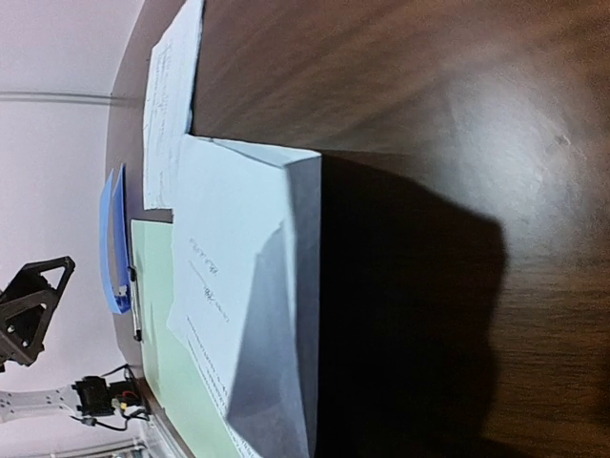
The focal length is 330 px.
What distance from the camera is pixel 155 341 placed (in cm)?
30.8

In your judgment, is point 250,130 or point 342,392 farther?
point 250,130

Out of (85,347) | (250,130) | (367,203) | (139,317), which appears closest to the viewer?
(367,203)

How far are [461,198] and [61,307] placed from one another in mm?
947

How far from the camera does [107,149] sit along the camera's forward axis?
71.5 centimetres

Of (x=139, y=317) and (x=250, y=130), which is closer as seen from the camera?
(x=250, y=130)

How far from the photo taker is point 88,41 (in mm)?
535

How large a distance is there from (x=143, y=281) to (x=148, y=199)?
0.099 metres

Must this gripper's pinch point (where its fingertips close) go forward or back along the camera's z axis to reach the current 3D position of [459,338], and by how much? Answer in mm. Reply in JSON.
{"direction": "back", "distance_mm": 23}

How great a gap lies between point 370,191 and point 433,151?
23 millimetres

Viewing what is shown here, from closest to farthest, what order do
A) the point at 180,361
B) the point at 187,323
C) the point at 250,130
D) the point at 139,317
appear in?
the point at 250,130
the point at 187,323
the point at 180,361
the point at 139,317

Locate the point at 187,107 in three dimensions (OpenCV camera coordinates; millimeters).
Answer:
(-82, -83, 204)

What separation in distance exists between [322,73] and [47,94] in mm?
998

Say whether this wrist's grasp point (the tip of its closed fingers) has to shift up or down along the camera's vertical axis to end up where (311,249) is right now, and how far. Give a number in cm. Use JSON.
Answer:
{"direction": "up", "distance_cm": 4.7}

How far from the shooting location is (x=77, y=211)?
726 mm

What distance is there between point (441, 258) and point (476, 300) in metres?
0.013

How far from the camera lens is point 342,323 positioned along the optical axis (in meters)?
0.101

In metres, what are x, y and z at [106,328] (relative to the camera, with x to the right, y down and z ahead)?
(-0.556, 0.280, 0.756)

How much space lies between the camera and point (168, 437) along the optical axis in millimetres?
352

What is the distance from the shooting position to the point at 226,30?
164 millimetres

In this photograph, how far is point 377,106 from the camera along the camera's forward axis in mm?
88

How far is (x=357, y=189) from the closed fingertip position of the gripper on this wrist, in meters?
0.065

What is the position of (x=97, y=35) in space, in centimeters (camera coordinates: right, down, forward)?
(-46.0, -42.2, 52.7)

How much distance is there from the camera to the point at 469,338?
0.224ft

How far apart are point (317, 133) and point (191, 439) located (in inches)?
11.69

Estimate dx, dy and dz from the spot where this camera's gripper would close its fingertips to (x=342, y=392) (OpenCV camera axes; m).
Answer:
(0.011, 0.004, 0.008)
